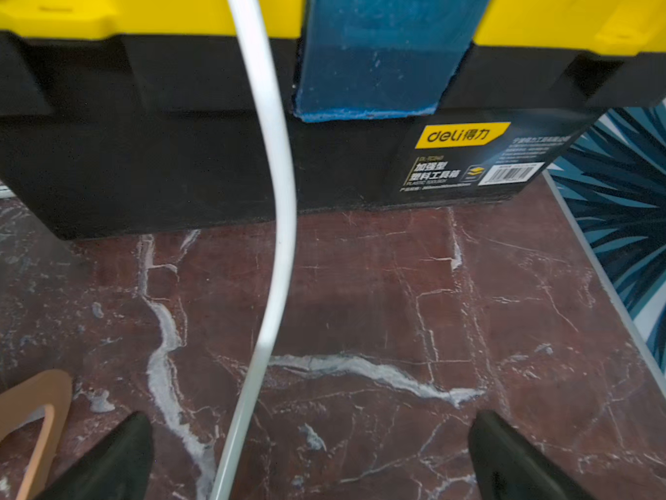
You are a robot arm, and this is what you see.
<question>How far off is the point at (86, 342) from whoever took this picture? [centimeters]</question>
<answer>The point at (86, 342) sits about 17.1 cm away.</answer>
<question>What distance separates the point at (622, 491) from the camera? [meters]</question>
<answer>Approximately 0.193 m.</answer>
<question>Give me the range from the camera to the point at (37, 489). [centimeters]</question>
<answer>I'd estimate 14.0 cm.</answer>
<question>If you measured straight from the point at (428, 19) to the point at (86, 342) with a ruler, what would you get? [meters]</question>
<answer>Approximately 0.215 m.</answer>
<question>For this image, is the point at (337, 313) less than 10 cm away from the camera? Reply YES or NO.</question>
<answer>NO</answer>
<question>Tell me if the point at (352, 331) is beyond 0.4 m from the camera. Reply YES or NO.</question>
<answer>NO</answer>
